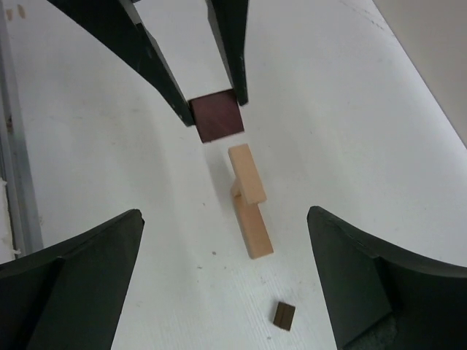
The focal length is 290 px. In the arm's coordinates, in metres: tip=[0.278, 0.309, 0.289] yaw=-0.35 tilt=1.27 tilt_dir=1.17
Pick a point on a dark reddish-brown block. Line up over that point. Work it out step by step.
Dark reddish-brown block: at (216, 111)
Spot straight below the gripper: (200, 264)
Error right in the image ≈ -0.005 m (measured in the arm's xy plane; from this camera angle, the point appears right of the landing spot)
Error up in the image ≈ 0.071 m
Image right, in the arm's axes = (cos(yaw), sin(yaw)) = (cos(-0.35), sin(-0.35)) = (0.939, -0.343)
Image up, in the arm's axes = (-sin(yaw), cos(yaw)) = (0.343, 0.939)
Move = error right × image right + error up × image up = -0.005 × (0.939, -0.343) + 0.071 × (0.343, 0.939) = (0.020, 0.068) m
Goal = tip + move = (0.278, 0.309) + (0.020, 0.068) = (0.298, 0.377) m
Length of the move = √(0.020² + 0.068²) = 0.071 m
Already lined up (within 0.02 m)? 0.071 ≥ 0.02, so no
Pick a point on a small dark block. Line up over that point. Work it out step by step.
Small dark block: at (284, 313)
Spot straight below the gripper: (200, 264)
Error right in the image ≈ 0.106 m
Error up in the image ≈ -0.060 m
Image right, in the arm's axes = (cos(yaw), sin(yaw)) = (cos(-0.35), sin(-0.35)) = (0.939, -0.343)
Image up, in the arm's axes = (-sin(yaw), cos(yaw)) = (0.343, 0.939)
Move = error right × image right + error up × image up = 0.106 × (0.939, -0.343) + (-0.060) × (0.343, 0.939) = (0.079, -0.093) m
Goal = tip + move = (0.278, 0.309) + (0.079, -0.093) = (0.357, 0.216) m
Length of the move = √(0.079² + (-0.093)²) = 0.122 m
Already lined up (within 0.02 m)? 0.122 ≥ 0.02, so no
